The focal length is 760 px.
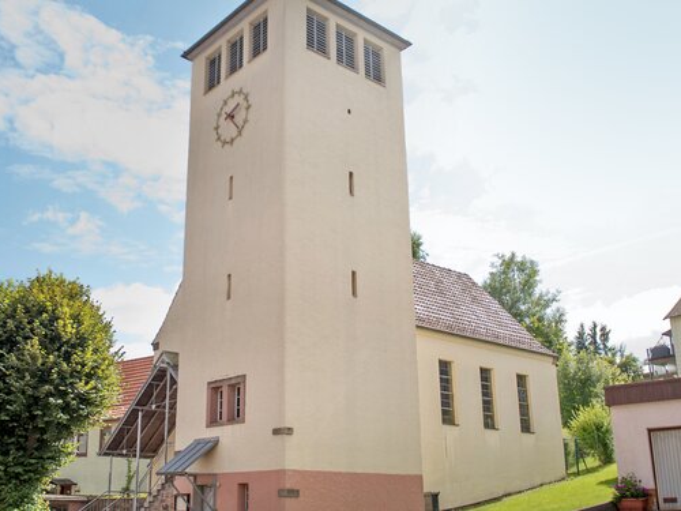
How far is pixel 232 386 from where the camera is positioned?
23.6 metres

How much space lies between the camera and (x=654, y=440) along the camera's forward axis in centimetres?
2070

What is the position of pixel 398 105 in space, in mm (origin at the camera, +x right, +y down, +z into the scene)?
(2139, -5547, 28349)

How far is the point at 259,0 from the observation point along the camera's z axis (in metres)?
26.3

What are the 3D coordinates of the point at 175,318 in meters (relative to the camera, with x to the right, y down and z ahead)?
(-7.48, 2.83, 34.31)

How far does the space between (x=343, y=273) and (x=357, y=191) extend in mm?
3076

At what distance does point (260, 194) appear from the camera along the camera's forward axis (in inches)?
959

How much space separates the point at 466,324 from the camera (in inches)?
1216

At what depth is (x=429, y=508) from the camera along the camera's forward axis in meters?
25.5

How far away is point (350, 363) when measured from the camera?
23.5 m

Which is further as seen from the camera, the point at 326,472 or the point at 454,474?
the point at 454,474

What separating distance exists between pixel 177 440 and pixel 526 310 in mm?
37986

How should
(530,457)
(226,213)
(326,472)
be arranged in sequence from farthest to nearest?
(530,457) → (226,213) → (326,472)

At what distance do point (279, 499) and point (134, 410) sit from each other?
9164 mm

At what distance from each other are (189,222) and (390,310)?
778cm

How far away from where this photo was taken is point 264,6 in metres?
26.2

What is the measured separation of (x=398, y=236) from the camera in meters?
26.5

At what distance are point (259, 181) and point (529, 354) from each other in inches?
597

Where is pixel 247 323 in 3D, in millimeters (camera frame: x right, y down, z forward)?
(-2882, 2103, 23498)

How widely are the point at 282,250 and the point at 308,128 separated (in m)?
4.45

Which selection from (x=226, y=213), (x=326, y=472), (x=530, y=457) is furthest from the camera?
(x=530, y=457)

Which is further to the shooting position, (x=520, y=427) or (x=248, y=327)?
(x=520, y=427)

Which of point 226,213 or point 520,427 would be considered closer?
point 226,213
